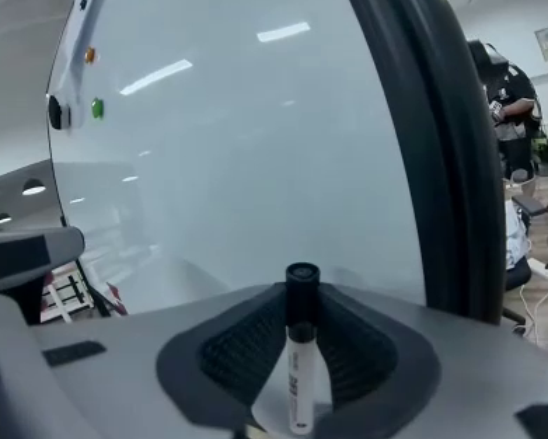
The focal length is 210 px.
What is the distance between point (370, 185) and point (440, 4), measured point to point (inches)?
4.1in.
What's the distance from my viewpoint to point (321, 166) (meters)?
0.105m.
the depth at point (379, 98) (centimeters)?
7.9cm.
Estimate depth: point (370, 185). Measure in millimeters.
96mm.
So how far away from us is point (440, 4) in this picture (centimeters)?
5.1cm.
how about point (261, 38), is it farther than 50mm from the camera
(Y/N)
Y.
